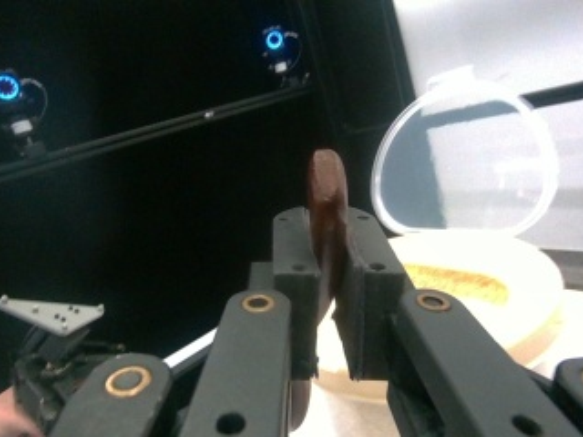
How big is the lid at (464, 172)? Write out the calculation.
Physical size ≈ 12.8 cm
Endpoints: (463, 227), (466, 71)
Size in pixels = √((466 − 463)² + (227 − 71)²) = 156 px
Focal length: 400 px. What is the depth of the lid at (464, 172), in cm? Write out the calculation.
Depth = focal length × physical size / size in pixels = 400 × 12.8 / 156 = 32.8 cm
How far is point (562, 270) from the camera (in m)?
1.687
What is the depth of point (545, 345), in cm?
21.9
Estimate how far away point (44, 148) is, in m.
1.043
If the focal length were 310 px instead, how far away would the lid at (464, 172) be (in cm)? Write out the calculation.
Depth = focal length × physical size / size in pixels = 310 × 12.8 / 156 = 25.4 cm
